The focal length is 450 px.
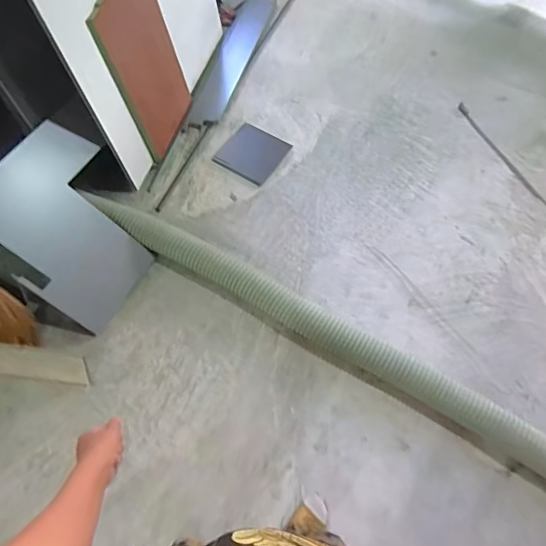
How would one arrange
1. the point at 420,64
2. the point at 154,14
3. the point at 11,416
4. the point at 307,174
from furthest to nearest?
the point at 420,64 → the point at 307,174 → the point at 154,14 → the point at 11,416

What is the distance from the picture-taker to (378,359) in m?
1.402

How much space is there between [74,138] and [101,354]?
64.8 cm

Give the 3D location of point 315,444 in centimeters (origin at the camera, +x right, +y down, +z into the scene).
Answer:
(11.9, 48.0, 127.1)

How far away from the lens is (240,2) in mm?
1914

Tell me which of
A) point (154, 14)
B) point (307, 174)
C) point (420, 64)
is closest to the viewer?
point (154, 14)

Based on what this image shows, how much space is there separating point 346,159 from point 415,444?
100.1 centimetres

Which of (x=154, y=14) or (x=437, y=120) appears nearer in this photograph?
(x=154, y=14)

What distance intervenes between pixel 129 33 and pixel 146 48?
0.083 m

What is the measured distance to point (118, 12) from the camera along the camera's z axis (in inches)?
50.62

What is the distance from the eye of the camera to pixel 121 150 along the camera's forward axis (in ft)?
4.834

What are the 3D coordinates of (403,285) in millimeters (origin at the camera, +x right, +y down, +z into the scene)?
(431, 42, 1492)

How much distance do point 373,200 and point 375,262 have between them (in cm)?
24.2

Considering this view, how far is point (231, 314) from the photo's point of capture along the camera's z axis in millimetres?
1435

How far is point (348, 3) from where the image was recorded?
1.968m

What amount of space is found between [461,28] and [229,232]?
1.351m

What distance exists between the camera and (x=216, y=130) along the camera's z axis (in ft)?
5.551

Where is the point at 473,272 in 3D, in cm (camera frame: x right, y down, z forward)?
(67.5, -0.3, 152.8)

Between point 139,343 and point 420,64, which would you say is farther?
point 420,64

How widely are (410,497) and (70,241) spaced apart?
1.255 meters

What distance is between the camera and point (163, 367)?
1344 mm

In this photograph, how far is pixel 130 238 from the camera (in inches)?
57.84
